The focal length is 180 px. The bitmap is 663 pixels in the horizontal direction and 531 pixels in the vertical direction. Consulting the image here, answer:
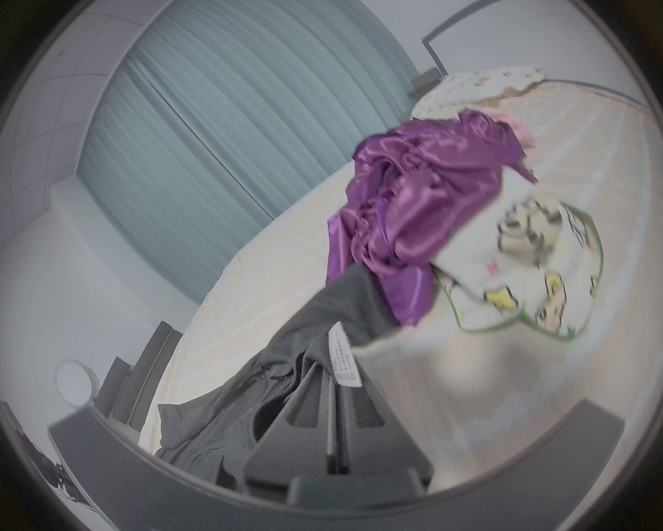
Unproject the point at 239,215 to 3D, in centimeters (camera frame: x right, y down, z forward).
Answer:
(-80.8, -44.4, 144.8)

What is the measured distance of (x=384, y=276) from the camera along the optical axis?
15.7 cm

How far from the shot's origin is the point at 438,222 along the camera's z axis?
10.2 centimetres

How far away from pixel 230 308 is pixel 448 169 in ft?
1.835

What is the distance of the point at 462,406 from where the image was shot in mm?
77

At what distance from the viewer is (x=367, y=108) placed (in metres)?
1.052

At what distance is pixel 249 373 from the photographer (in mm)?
182

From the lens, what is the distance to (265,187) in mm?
1337

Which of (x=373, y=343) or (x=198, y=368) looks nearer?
(x=373, y=343)

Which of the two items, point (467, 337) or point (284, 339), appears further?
point (284, 339)

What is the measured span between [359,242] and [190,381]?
1.641 feet

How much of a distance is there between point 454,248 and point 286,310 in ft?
0.811

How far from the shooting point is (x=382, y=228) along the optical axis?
13.7cm

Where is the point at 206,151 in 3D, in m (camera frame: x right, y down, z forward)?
(-1.005, -0.918, 1.110)

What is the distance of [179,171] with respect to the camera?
3.797ft

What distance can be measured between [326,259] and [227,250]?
1692 mm

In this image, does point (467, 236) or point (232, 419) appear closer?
point (467, 236)

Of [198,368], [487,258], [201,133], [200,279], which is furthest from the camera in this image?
[200,279]

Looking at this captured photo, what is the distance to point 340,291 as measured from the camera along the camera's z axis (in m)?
0.161

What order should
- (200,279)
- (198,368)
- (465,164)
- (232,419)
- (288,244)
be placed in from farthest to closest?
1. (200,279)
2. (288,244)
3. (198,368)
4. (232,419)
5. (465,164)

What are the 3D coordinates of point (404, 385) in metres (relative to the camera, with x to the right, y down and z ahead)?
(0.054, 0.087, 0.110)

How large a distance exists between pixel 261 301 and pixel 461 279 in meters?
0.356
